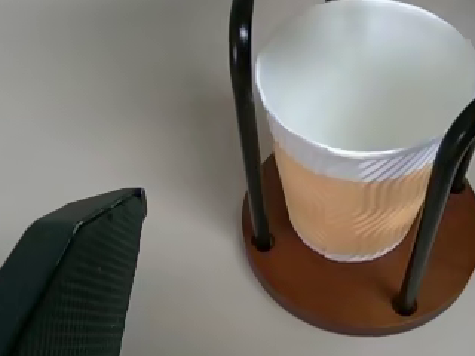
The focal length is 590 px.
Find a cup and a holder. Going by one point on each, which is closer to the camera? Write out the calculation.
Cup: pixel (364, 82), depth: about 18.7 cm
Holder: pixel (394, 292), depth: about 23.9 cm
Compare the depths: 18.7 < 23.9
Answer: cup
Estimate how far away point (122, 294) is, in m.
0.09
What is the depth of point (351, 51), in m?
0.20
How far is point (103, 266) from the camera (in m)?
0.08
